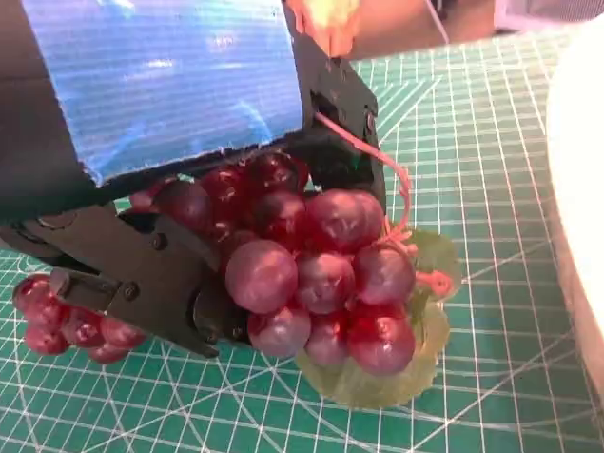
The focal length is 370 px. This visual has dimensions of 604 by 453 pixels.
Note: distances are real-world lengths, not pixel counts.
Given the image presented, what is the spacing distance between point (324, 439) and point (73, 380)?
0.387 ft

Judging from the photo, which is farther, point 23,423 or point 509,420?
point 23,423

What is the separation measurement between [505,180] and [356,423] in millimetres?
127

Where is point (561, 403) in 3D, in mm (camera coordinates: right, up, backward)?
(77, -52, -109)

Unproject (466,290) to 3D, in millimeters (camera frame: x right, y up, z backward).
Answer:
(63, -25, -142)

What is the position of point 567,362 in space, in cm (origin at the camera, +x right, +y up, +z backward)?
(8.3, -4.3, -11.6)

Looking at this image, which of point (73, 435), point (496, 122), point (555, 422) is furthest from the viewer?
point (496, 122)

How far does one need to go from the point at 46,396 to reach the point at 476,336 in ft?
0.595

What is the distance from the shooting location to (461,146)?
0.650 feet

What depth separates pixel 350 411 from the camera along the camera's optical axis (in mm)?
124

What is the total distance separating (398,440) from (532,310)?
0.212 feet

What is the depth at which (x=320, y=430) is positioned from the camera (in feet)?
0.402

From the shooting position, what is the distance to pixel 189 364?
153 millimetres

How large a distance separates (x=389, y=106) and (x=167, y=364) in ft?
0.647

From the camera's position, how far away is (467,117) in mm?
213

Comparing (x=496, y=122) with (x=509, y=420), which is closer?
(x=509, y=420)

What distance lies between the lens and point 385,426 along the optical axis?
118mm

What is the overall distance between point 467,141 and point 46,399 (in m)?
0.238

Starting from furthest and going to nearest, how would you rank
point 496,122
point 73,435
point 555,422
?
point 496,122, point 73,435, point 555,422

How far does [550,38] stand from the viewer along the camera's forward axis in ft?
0.819

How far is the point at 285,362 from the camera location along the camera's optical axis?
0.467 feet

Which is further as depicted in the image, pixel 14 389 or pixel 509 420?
pixel 14 389

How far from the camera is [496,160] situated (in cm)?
18.4
